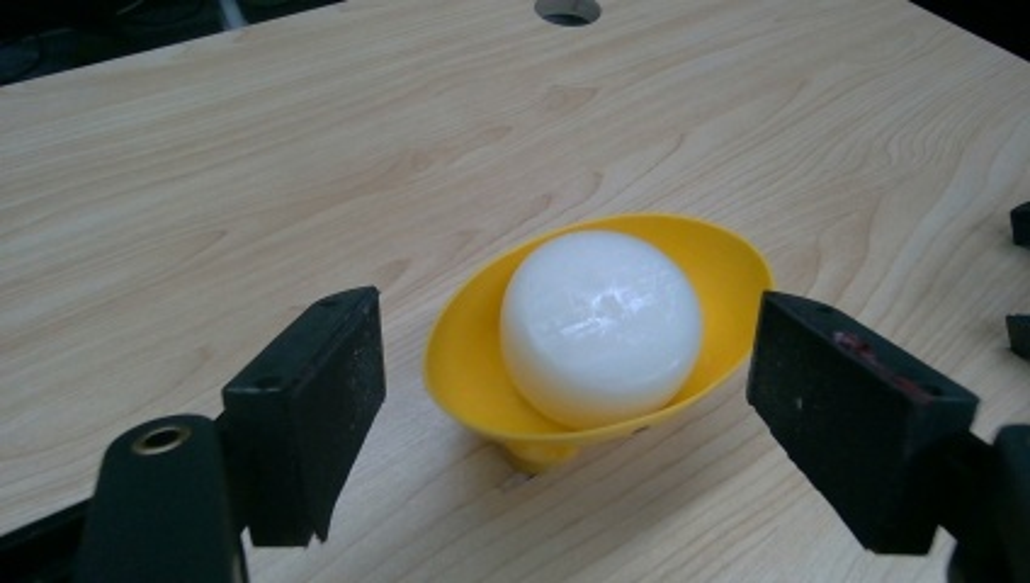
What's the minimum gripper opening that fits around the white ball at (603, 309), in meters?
about 0.063 meters

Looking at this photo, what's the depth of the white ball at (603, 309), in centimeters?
about 16.4 centimeters

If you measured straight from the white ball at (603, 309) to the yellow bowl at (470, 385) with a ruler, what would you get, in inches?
about 2.0 inches

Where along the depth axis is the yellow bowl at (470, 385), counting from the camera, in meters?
about 0.175 meters

